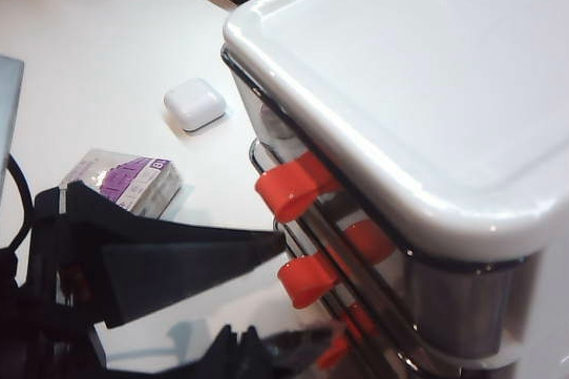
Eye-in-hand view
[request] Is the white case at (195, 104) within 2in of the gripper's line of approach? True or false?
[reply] False
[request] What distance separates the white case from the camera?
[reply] I'd say 15.3in.
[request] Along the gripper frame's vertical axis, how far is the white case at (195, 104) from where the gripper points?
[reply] It's 3.3in down.
